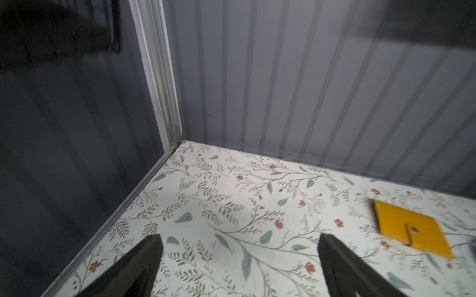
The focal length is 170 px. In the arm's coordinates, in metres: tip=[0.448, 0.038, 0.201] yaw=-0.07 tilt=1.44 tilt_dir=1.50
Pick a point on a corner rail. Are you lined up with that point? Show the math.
Corner rail: pixel (159, 89)
Going straight down, the gripper lands: below the picture
Gap right in the picture ≈ -0.193 m
Gap up in the picture ≈ 0.368 m
Picture right, in the arm's axes = (cos(yaw), sin(yaw)) = (cos(-0.07), sin(-0.07)) = (0.998, -0.070)
Picture up, in the arm's axes = (-sin(yaw), cos(yaw)) = (0.070, 0.998)
Move = gap right * picture right + gap up * picture up = -0.193 * (0.998, -0.070) + 0.368 * (0.070, 0.998) = (-0.167, 0.381) m
Target = tip + move = (0.448, 0.038) + (-0.167, 0.381) = (0.281, 0.419) m
Distance to move = sqrt((-0.167)^2 + 0.381^2) = 0.416 m
Lined up (within 0.02 m)? 0.416 >= 0.02, so no
